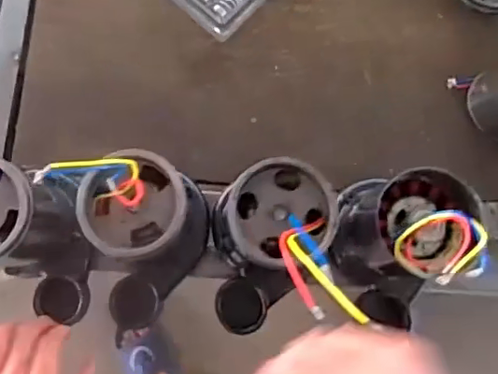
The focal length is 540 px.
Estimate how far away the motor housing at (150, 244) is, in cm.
52.1
